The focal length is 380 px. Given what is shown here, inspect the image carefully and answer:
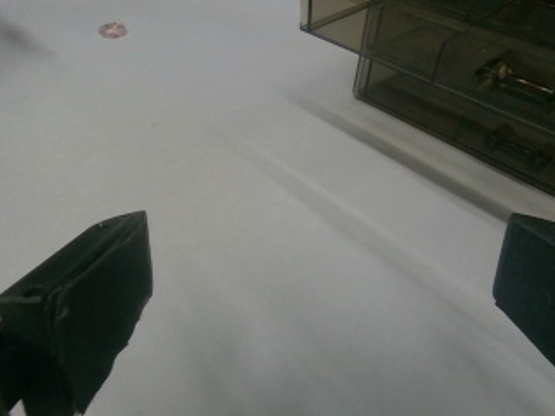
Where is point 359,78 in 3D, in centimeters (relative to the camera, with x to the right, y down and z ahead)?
(5.9, -9.3, 26.9)

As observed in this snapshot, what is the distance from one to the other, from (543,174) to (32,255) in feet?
0.880

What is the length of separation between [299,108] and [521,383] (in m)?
0.205

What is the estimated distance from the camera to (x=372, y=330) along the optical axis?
15.3 centimetres

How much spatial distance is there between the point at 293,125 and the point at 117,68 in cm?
16.2

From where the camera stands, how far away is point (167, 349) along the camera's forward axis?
147 millimetres

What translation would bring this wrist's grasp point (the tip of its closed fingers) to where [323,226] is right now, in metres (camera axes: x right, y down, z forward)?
(0.013, 0.003, 0.080)

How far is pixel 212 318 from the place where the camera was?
15.6 centimetres

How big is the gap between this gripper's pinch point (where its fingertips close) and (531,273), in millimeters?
55

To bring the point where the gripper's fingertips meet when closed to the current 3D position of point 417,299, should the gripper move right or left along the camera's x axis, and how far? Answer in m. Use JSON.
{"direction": "right", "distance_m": 0.050}

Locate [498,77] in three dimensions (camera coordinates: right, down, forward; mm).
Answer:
(82, -49, 137)

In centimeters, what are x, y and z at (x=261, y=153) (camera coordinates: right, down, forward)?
(-1.0, -3.4, 23.2)

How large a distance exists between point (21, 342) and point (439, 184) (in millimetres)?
210

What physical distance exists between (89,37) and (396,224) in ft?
1.073

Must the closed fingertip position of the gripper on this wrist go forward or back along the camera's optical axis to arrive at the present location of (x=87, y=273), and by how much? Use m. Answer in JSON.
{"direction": "back", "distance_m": 0.052}

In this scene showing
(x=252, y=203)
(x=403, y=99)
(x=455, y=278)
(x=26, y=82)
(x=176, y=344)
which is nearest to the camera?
(x=176, y=344)

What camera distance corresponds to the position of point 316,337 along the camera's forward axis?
0.151 meters

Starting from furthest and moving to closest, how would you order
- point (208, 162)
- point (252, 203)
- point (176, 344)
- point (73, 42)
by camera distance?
point (73, 42) > point (208, 162) > point (252, 203) > point (176, 344)

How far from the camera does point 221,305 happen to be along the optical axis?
160 millimetres

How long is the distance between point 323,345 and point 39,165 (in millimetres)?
191

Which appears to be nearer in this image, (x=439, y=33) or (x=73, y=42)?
(x=439, y=33)

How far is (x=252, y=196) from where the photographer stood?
206 millimetres

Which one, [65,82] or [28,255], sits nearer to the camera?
[28,255]

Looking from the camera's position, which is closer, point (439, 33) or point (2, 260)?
point (439, 33)

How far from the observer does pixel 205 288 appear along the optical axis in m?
0.166

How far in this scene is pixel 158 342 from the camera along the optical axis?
0.487 feet

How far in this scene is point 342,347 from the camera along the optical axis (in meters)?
0.148
